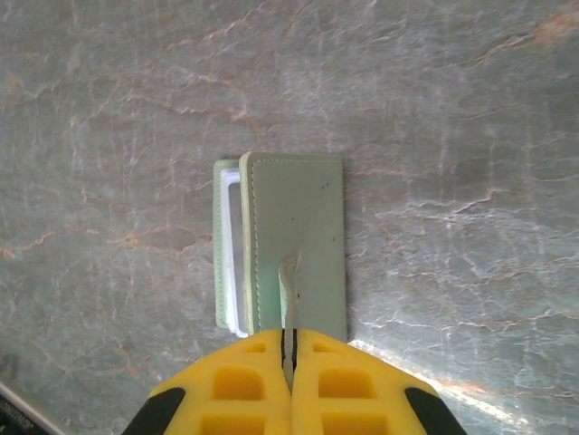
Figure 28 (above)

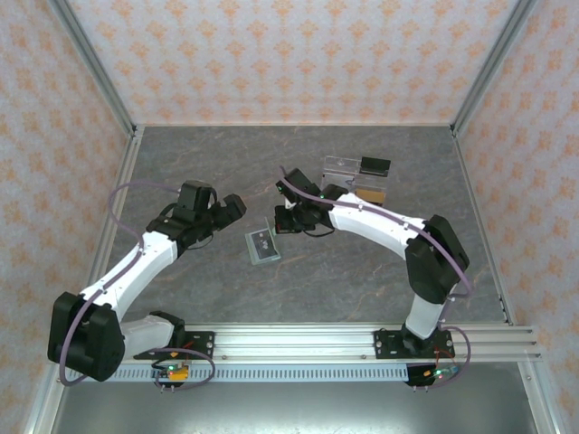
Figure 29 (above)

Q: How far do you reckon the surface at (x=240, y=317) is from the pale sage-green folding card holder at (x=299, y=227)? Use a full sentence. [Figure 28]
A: Between the surface at (x=240, y=317) and the pale sage-green folding card holder at (x=299, y=227), the distance is 9.6 centimeters.
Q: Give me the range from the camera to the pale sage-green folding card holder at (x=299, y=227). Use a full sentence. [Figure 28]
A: The camera is separated from the pale sage-green folding card holder at (x=299, y=227) by 14.7 centimeters.
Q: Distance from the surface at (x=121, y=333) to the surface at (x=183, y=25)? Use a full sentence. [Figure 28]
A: The straight-line distance between the surface at (x=183, y=25) and the surface at (x=121, y=333) is 22.6 centimeters.
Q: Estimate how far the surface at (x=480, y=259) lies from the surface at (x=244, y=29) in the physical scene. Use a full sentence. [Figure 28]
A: The direct distance between the surface at (x=244, y=29) and the surface at (x=480, y=259) works out to 18.0 centimeters.
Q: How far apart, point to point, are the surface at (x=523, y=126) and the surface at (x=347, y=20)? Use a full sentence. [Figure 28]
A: The distance separating the surface at (x=523, y=126) and the surface at (x=347, y=20) is roughly 10.1 centimeters.
